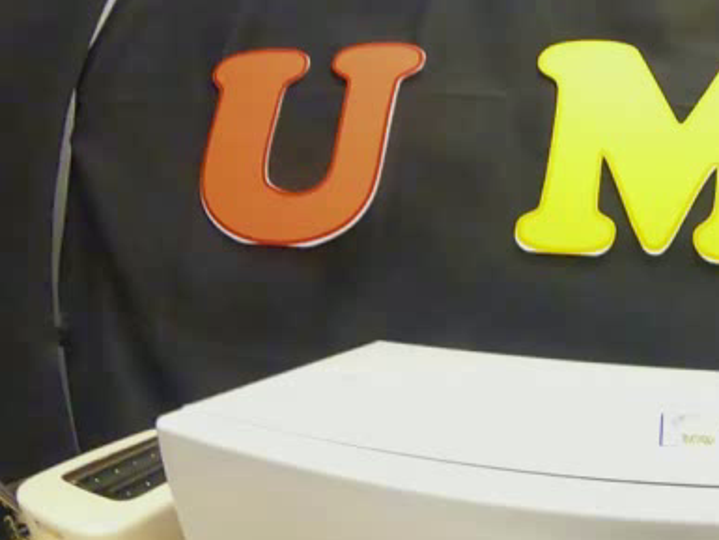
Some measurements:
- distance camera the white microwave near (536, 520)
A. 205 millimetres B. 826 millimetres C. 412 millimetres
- A. 205 millimetres
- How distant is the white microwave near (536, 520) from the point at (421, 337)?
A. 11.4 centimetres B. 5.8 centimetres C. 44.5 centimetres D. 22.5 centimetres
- C. 44.5 centimetres
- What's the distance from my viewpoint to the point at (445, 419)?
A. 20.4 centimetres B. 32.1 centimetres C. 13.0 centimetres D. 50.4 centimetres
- B. 32.1 centimetres
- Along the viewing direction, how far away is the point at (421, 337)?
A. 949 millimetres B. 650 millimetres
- B. 650 millimetres
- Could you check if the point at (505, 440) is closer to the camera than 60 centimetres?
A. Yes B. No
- A. Yes
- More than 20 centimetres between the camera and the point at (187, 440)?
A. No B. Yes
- B. Yes
